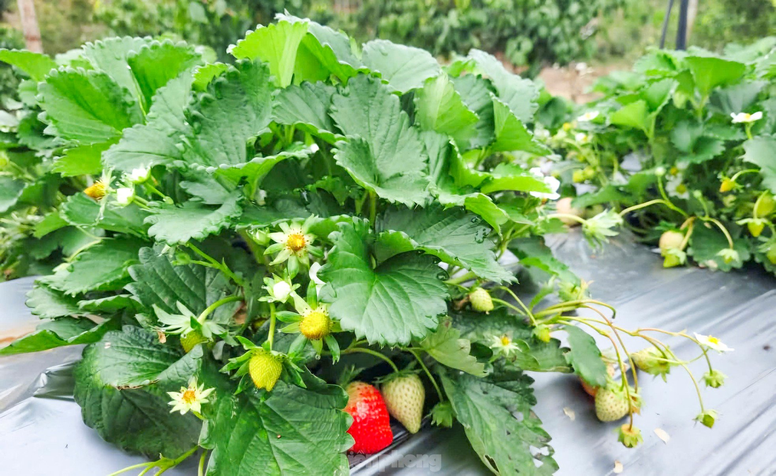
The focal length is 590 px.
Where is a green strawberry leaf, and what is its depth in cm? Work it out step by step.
Position in the image: (441, 238)
Opposite edges: (379, 221), (514, 277)
Span in the image = √((514 - 379)² + (277 - 221)²) = 146 px
Real span ≈ 6.8 cm
Depth = focal length · real span / span in the image = 590 · 6.8 / 146 = 27.5 cm
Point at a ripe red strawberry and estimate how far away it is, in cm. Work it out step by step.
Position in the image: (368, 418)
Opposite edges: (360, 382), (375, 452)
Span in the image = √((375 - 360)² + (452 - 382)²) = 72 px
Real span ≈ 3.5 cm
Depth = focal length · real span / span in the image = 590 · 3.5 / 72 = 28.7 cm
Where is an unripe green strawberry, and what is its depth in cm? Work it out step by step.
Position in the image: (405, 400)
Opposite edges: (398, 375), (414, 432)
Span in the image = √((414 - 398)² + (432 - 375)²) = 59 px
Real span ≈ 3.1 cm
Depth = focal length · real span / span in the image = 590 · 3.1 / 59 = 31.0 cm
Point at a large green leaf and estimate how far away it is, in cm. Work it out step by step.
Position in the image: (280, 431)
Opposite edges: (201, 442), (351, 420)
Span in the image = √((351 - 201)² + (442 - 420)²) = 152 px
Real span ≈ 6.7 cm
Depth = focal length · real span / span in the image = 590 · 6.7 / 152 = 26.0 cm
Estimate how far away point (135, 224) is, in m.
0.320
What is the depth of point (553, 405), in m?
0.339
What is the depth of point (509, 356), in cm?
30.5
